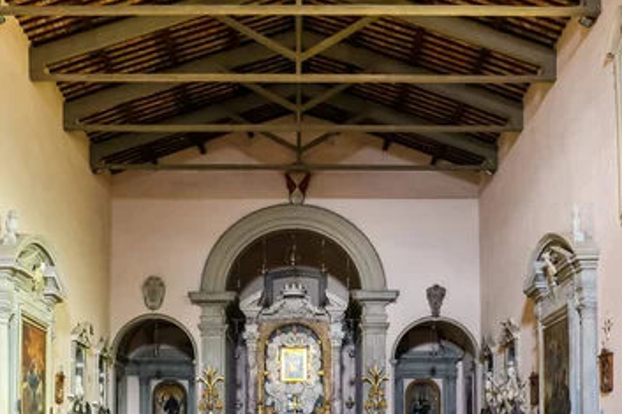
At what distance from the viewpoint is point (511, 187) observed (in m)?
25.6

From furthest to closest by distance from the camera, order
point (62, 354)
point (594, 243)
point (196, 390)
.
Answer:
point (196, 390)
point (62, 354)
point (594, 243)

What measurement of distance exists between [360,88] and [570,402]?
32.9 ft

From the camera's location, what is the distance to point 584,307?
1886 cm

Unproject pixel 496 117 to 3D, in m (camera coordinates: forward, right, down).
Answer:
(26.03, 3.72, -1.81)

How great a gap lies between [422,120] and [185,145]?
5.53m

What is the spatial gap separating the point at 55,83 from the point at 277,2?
4.31 metres

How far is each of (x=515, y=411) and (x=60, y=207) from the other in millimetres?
9326

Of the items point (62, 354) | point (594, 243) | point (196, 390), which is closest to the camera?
point (594, 243)

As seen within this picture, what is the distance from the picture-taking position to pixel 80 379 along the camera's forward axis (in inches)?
966

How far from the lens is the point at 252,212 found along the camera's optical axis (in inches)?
1182

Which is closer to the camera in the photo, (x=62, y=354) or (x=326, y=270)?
(x=62, y=354)

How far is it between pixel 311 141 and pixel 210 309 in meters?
4.49

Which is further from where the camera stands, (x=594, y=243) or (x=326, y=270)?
(x=326, y=270)

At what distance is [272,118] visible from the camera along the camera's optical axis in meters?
29.7

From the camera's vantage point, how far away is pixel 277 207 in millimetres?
30039

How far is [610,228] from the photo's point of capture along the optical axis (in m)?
18.1

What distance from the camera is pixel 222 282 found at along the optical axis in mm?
29739

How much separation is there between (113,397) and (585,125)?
48.1 ft

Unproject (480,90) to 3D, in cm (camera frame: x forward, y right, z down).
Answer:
(2473, 323, -222)

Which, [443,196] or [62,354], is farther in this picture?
[443,196]

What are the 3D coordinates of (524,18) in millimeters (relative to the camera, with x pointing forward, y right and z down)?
(20960, 3447, -3048)

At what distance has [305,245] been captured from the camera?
1287 inches
